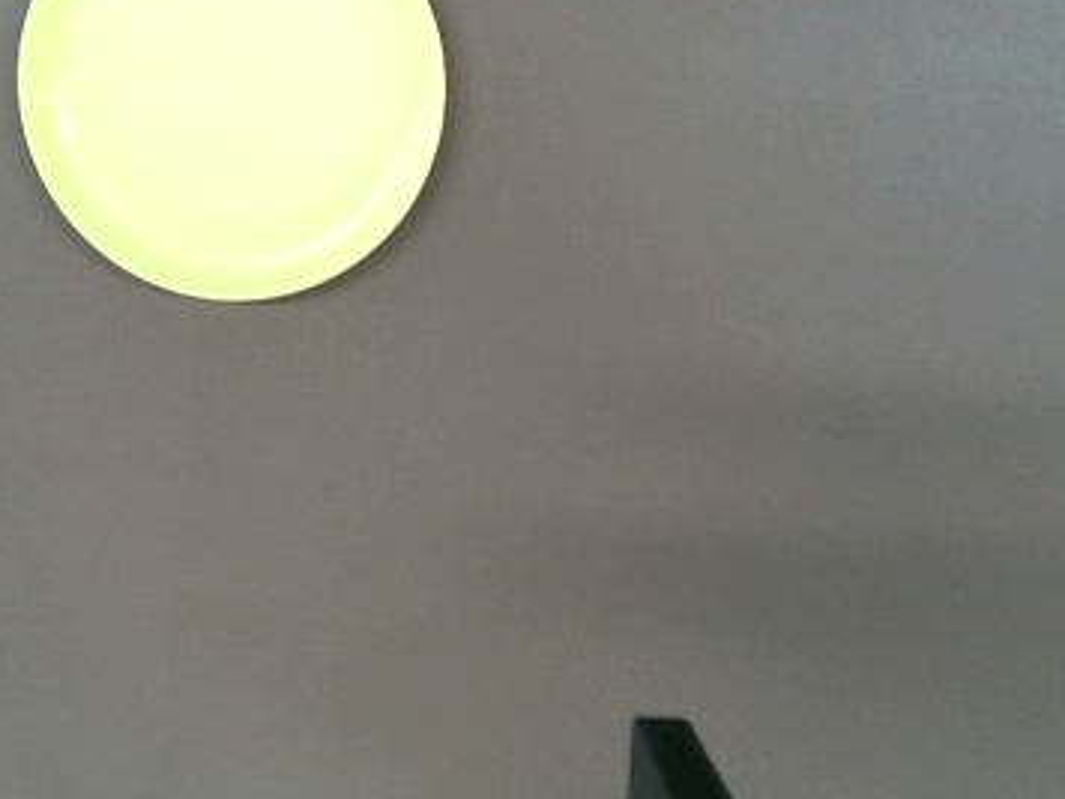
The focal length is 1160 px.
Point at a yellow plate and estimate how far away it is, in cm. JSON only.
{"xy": [228, 49], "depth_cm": 50.7}
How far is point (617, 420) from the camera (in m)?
0.542
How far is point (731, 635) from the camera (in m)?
0.562
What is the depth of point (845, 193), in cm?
51.9
